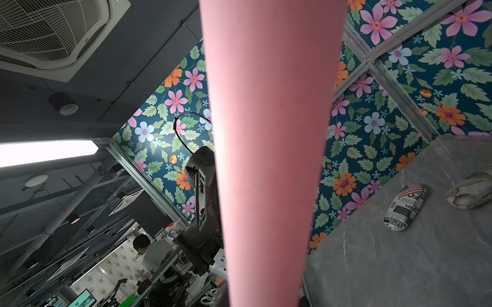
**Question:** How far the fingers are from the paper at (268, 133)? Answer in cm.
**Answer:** 7.1

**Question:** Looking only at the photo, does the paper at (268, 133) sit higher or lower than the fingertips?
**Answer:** higher

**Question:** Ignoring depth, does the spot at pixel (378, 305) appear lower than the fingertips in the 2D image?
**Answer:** yes

